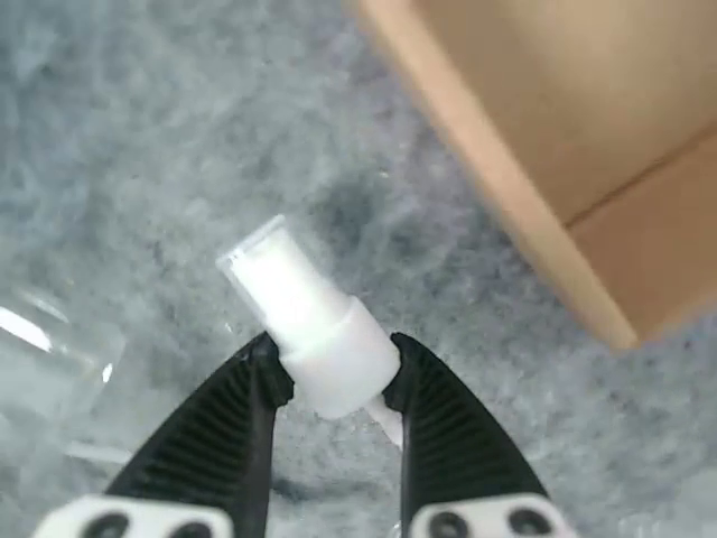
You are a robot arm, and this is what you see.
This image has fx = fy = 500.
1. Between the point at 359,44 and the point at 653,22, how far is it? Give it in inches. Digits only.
2.8
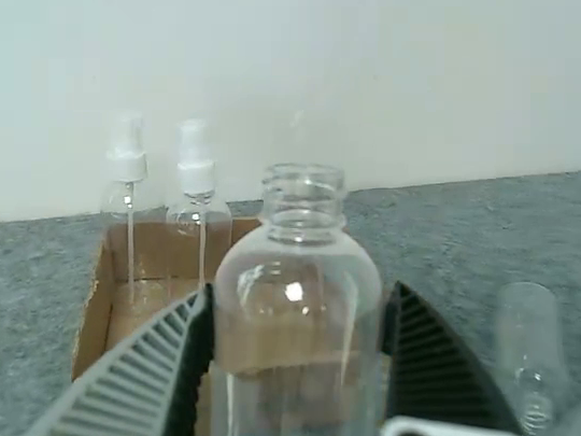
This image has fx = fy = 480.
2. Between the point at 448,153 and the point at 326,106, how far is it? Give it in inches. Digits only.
7.6
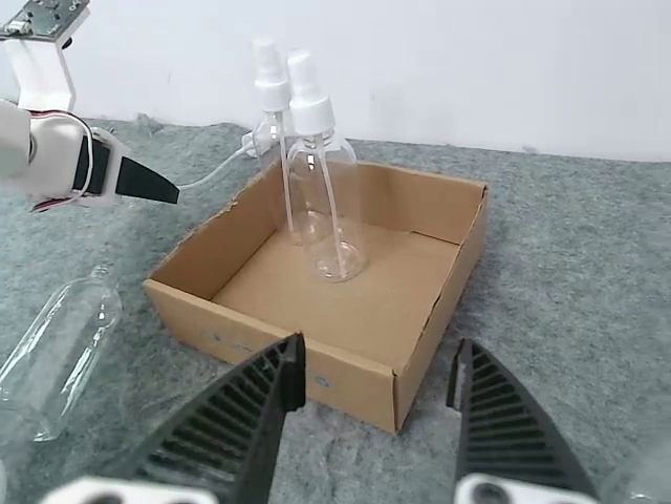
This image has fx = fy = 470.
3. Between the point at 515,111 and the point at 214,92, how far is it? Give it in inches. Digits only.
15.0
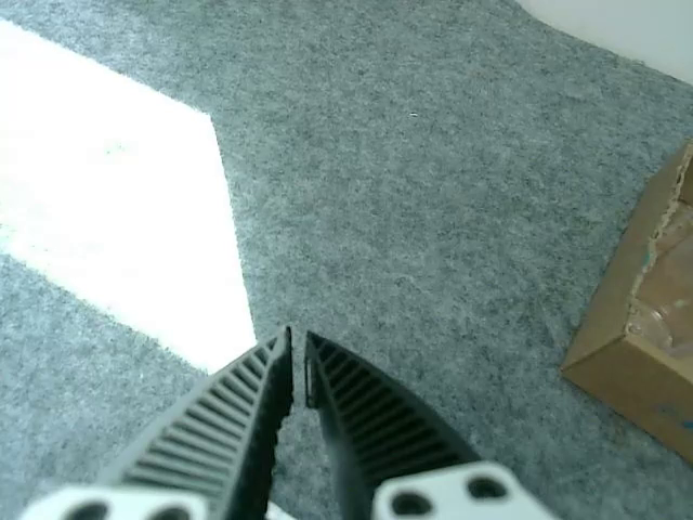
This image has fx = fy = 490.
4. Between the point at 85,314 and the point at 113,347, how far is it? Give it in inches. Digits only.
0.9
